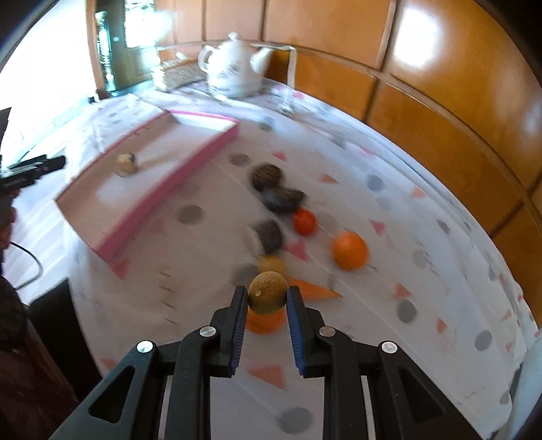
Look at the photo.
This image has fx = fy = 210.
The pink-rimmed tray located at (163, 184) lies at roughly 22.5cm from the camera.
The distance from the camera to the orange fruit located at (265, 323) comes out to 15.6cm.
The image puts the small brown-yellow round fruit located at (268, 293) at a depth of 12.1cm.
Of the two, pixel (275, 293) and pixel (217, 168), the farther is pixel (217, 168).
